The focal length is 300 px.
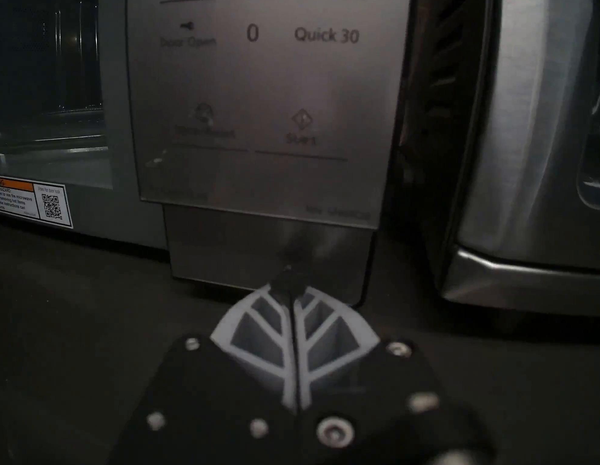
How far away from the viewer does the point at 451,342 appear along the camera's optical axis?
12.8 cm

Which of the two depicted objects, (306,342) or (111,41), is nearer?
(306,342)

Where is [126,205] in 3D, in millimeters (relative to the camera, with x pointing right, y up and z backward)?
(-91, 13, -146)

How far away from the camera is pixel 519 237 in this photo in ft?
0.275

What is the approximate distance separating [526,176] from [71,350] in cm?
17.3

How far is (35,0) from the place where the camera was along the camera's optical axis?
11.77 inches

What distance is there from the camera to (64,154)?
0.184 metres

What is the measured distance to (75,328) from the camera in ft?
0.387

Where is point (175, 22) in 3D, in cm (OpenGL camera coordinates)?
(-3.5, 5.9, -7.2)

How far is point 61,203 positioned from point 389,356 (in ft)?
0.615

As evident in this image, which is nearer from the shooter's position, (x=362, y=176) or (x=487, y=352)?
(x=362, y=176)

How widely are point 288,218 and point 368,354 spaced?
45mm

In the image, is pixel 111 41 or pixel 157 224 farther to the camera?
pixel 157 224

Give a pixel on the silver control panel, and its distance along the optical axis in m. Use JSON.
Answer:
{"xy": [263, 58], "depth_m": 0.073}

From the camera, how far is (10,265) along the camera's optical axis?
0.146 meters

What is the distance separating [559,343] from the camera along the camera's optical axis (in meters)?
0.124

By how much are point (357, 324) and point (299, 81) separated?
7.1 centimetres

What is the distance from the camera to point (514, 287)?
3.55 inches
